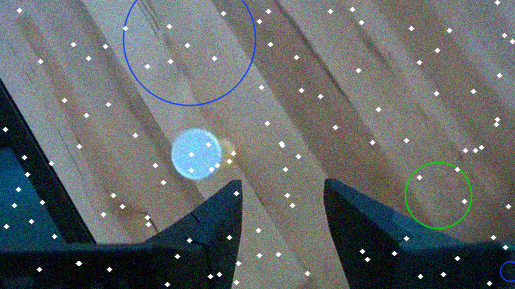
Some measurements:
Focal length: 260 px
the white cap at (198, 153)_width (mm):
28
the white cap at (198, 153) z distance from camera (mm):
142
